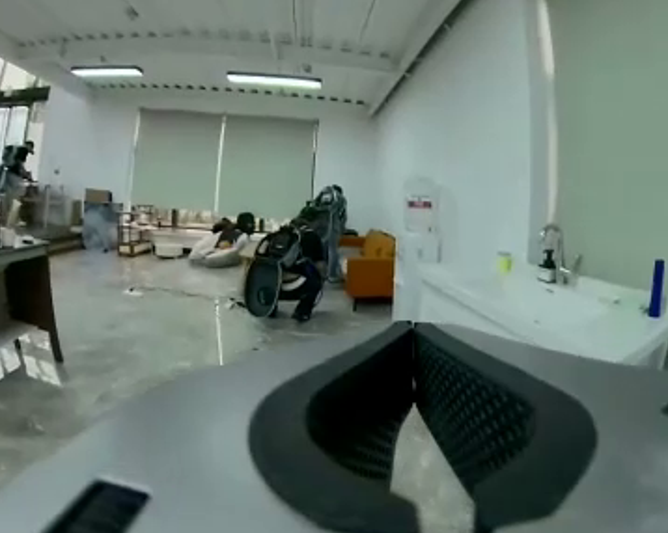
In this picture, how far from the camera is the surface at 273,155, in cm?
The camera is 469.4 centimetres from the surface at 273,155.
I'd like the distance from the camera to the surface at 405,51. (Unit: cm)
Maybe 247.8 centimetres.
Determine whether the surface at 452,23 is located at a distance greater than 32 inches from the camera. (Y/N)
Y
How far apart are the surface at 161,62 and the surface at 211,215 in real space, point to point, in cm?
Approximately 257.3 centimetres.
